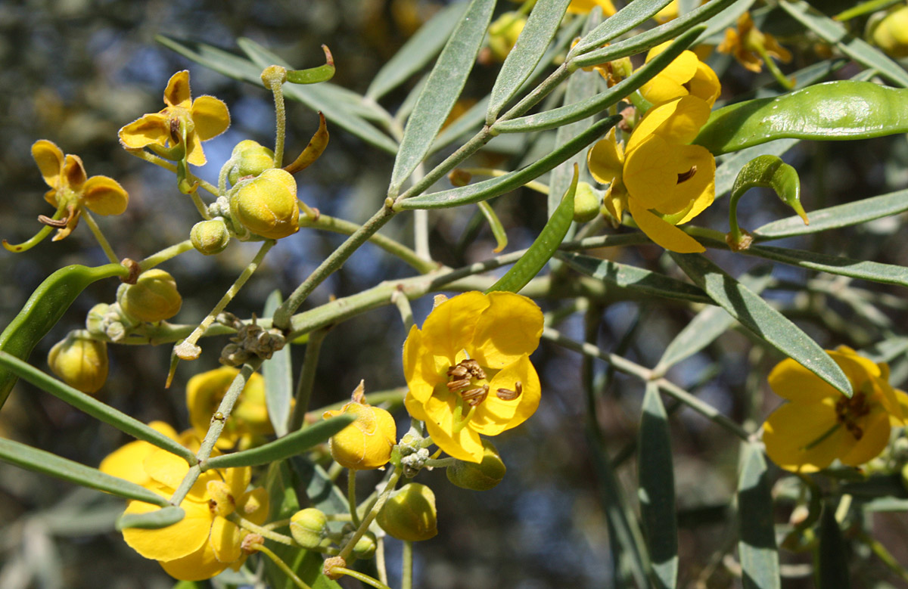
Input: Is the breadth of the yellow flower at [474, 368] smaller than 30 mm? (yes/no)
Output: Yes.
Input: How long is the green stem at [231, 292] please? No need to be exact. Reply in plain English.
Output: Around 16 mm, longest side.
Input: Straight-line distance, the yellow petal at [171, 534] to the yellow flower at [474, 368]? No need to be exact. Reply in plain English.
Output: It's about 39 mm.
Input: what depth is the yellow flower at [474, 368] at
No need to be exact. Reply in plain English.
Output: 121 mm from the camera.
